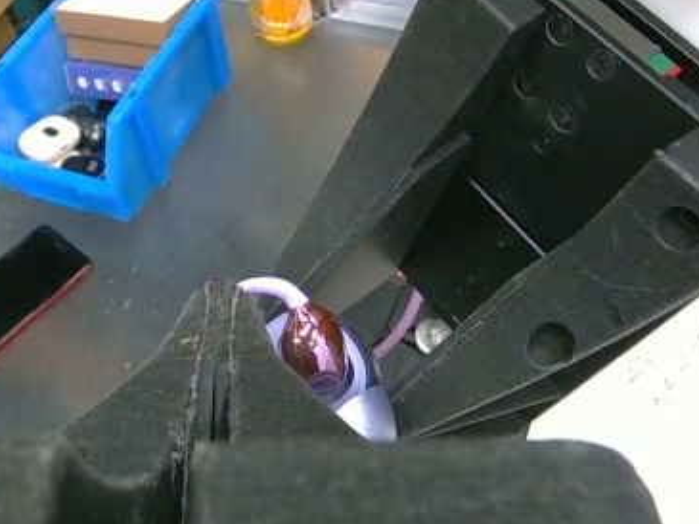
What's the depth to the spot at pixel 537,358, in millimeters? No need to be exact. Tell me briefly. The spot at pixel 537,358 appears at a camera distance of 151 millimeters.
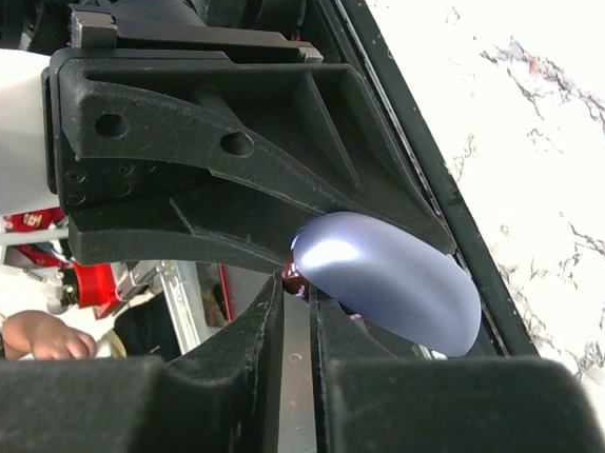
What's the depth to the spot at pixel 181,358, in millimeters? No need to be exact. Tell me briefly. The spot at pixel 181,358 appears at a camera distance of 77 millimeters.
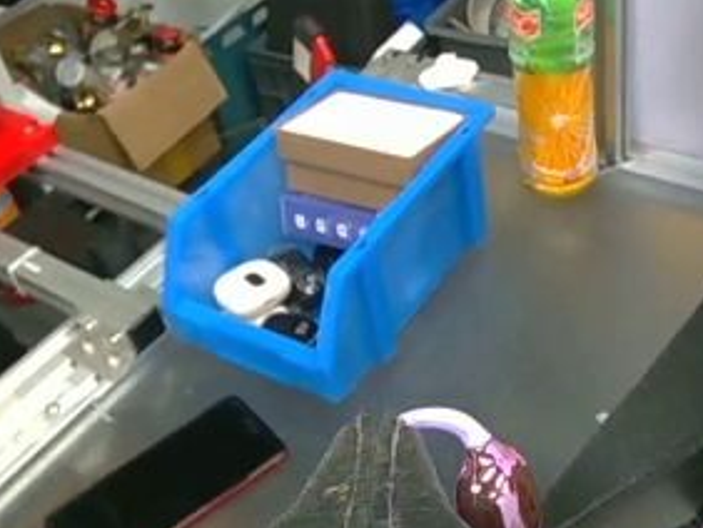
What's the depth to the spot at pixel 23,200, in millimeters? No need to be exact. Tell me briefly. The spot at pixel 23,200 appears at a camera distance of 972 millimeters.
